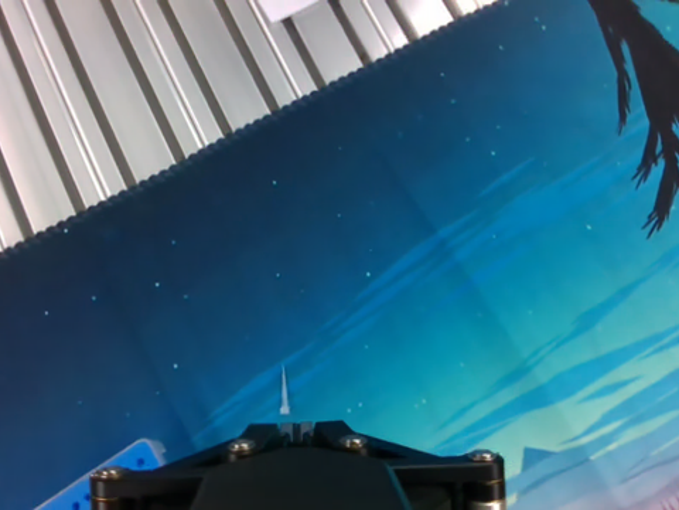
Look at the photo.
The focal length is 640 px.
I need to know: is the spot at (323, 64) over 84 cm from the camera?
no
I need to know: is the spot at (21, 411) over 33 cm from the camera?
yes
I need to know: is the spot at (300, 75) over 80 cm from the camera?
no
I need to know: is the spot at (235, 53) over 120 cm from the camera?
no
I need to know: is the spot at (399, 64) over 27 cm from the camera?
yes
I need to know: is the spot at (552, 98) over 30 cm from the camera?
yes
